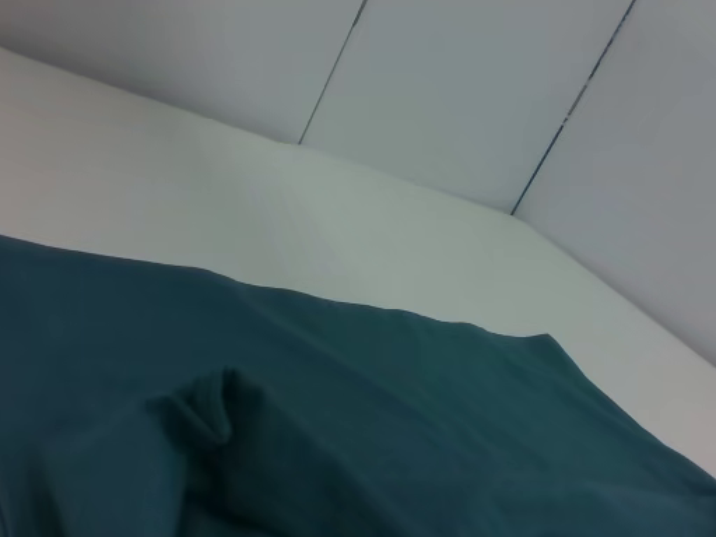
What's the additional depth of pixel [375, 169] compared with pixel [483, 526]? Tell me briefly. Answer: That's about 64.8 cm.
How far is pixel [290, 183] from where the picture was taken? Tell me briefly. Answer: 84.5 cm or so.
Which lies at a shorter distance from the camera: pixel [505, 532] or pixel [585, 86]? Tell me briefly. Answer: Going with pixel [505, 532].
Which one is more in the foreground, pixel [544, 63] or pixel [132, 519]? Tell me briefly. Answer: It's pixel [132, 519].
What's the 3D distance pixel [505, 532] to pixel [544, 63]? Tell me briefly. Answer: Around 81.6 cm, point to point.
